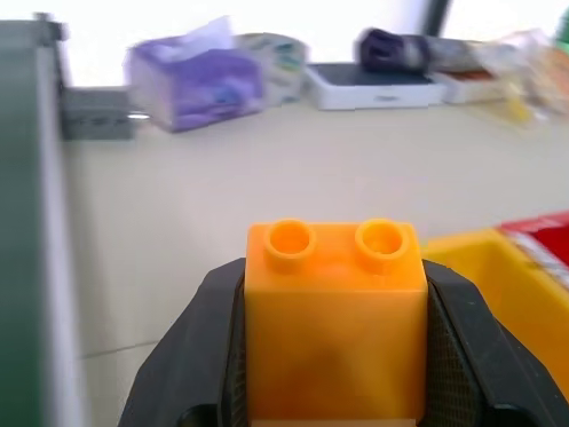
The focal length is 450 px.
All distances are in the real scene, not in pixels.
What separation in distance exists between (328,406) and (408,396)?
0.014 meters

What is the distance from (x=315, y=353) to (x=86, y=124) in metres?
0.428

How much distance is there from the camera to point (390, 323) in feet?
0.253

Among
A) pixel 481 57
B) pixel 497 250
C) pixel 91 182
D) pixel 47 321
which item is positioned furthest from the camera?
pixel 481 57

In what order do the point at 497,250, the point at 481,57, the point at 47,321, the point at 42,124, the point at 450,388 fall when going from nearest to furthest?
the point at 450,388 → the point at 47,321 → the point at 497,250 → the point at 42,124 → the point at 481,57

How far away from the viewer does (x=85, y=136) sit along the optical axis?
1.459 ft

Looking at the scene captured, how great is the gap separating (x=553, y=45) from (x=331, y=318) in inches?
28.96

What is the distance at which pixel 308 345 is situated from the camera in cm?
7.7

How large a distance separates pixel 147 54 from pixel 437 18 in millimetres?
702

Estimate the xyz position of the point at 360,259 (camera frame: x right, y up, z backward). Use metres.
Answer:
(0.013, -0.008, -0.080)

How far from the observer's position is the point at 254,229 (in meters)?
0.088

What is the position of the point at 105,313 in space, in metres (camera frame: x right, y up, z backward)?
(-0.107, -0.060, -0.269)

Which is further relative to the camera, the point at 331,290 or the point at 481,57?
the point at 481,57

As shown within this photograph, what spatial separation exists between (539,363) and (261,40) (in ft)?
1.837

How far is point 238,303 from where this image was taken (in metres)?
0.078

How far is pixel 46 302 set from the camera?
0.580ft

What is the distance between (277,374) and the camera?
0.256 ft

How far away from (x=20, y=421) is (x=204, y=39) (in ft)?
1.450

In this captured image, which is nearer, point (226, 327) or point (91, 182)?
point (226, 327)

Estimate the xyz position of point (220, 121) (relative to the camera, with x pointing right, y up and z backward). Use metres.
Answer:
(-0.070, 0.100, -0.503)

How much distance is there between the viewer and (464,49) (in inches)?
24.19

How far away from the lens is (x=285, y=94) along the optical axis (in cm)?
56.2

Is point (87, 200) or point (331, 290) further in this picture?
point (87, 200)
